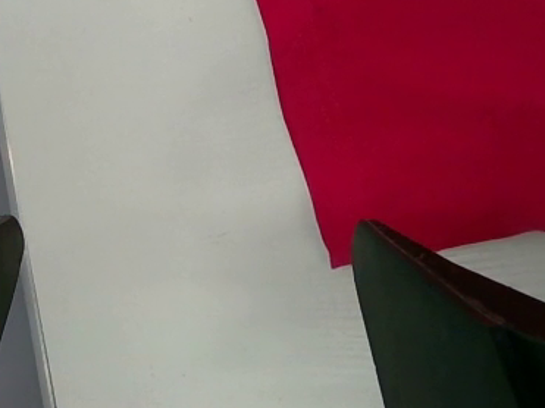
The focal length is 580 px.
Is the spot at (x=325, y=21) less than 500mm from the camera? yes
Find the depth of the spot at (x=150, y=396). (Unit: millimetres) Somewhere near 307mm.
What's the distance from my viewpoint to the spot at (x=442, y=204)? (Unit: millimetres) Its depth is about 226mm.
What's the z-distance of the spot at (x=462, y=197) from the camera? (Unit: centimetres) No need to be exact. Maybe 22cm.
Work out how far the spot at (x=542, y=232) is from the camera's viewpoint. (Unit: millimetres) The camera is 215mm from the spot at (x=542, y=232).
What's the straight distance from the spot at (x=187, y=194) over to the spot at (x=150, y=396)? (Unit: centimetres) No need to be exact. Around 11cm, point to point.
